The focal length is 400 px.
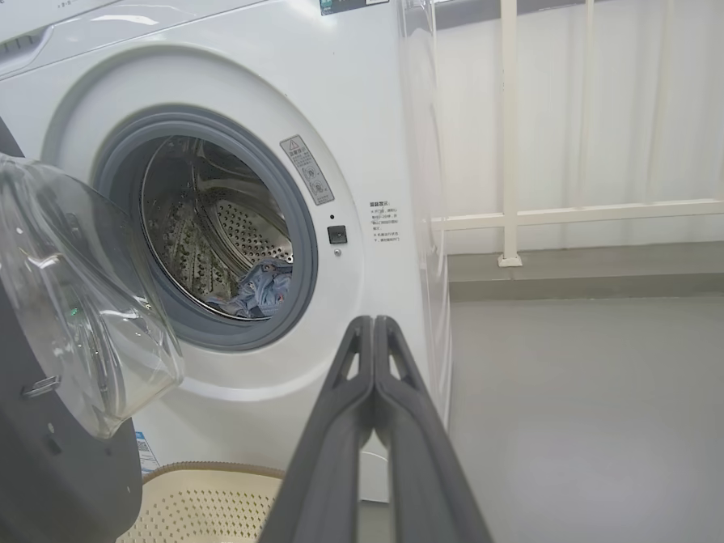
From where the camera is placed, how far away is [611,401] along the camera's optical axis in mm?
791

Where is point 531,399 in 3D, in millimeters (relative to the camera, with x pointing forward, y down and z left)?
(832, 274, -360)

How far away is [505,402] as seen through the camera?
83.2cm

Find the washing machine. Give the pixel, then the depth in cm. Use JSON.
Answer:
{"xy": [379, 101], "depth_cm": 40.2}

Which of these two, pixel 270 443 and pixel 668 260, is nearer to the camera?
pixel 270 443

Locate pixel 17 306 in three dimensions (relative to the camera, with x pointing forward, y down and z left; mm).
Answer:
(245, 22, 219)

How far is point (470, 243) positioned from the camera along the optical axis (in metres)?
1.476

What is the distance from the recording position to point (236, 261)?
95.3 centimetres

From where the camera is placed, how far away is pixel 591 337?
1013mm

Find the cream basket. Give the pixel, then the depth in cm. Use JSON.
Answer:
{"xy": [201, 506], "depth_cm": 60.7}

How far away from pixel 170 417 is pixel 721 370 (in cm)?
112.2

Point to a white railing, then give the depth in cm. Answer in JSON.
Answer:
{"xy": [653, 207], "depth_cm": 123.5}

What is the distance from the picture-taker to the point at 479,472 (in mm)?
674

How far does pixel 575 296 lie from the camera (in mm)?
1223

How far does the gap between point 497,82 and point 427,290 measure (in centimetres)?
105.4

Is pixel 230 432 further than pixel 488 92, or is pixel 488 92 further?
pixel 488 92

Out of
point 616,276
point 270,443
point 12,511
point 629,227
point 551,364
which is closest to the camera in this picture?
point 12,511

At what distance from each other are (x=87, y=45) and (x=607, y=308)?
1292 mm

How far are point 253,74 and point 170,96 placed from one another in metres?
0.114

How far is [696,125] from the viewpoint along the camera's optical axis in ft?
3.921
